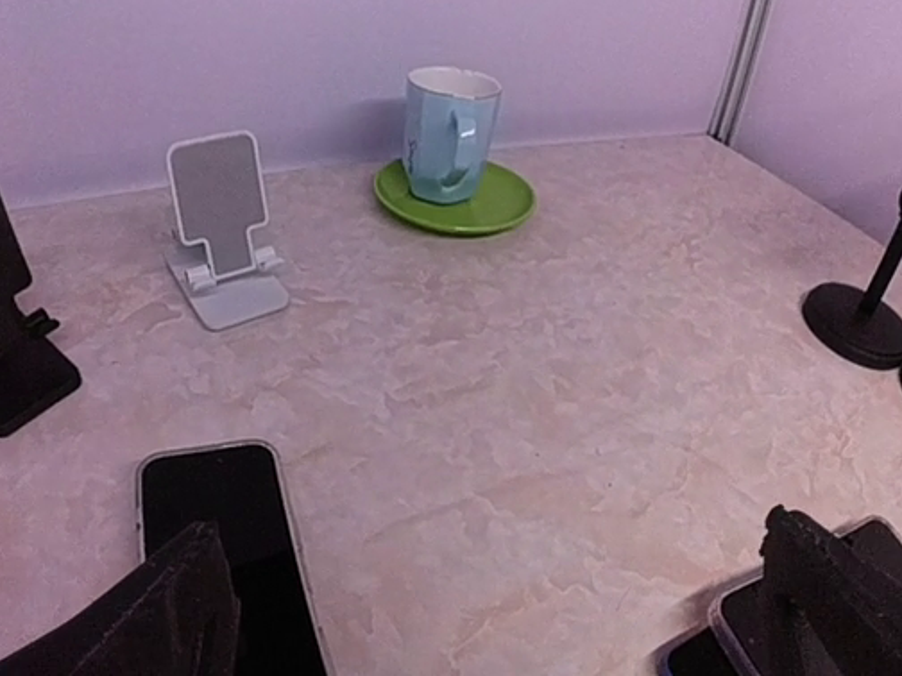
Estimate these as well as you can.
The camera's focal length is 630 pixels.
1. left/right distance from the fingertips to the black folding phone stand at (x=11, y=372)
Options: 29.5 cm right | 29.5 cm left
29.5 cm left
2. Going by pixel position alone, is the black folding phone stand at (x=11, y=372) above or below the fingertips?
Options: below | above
above
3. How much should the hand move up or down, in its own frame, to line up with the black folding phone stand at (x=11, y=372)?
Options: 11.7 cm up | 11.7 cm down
11.7 cm down
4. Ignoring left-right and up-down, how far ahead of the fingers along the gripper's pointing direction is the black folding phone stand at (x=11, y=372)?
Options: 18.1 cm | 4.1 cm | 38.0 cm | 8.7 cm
18.1 cm
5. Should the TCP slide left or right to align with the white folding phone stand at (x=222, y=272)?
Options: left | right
left
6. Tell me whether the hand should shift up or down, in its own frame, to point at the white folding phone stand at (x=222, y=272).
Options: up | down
down
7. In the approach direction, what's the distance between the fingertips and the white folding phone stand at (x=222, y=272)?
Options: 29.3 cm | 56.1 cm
29.3 cm
